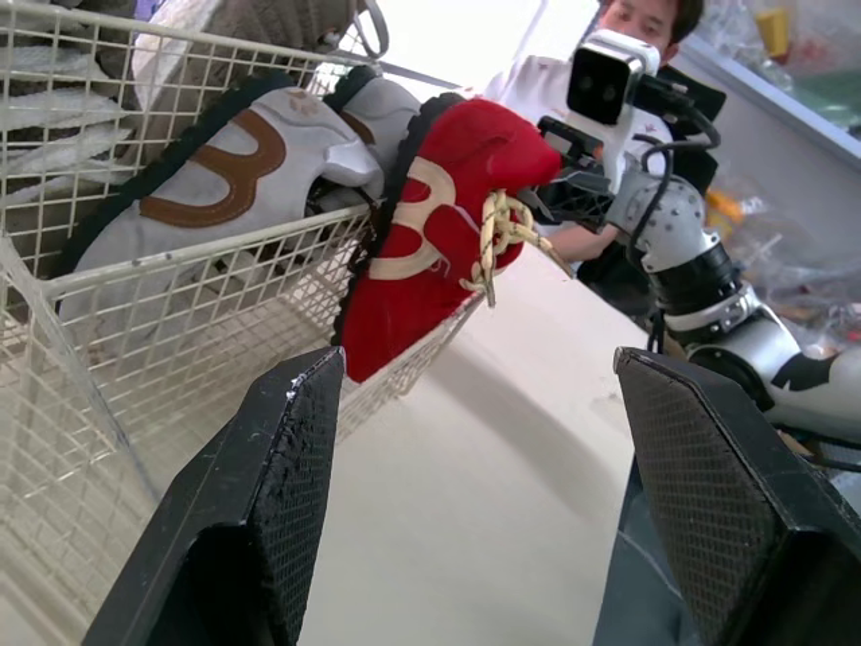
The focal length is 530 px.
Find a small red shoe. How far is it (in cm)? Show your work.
Location: (464, 151)
Edges: (417, 341), (509, 110)
Size in pixels = sqrt((509 - 417)^2 + (341 - 110)^2) = 249 px
Real size ≈ 12.4 cm
Distance from the camera = focal length * real size / size in pixels = 530 * 12.4 / 249 = 26.4 cm
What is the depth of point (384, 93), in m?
0.289
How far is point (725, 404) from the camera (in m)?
0.072
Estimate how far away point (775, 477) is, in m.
0.061
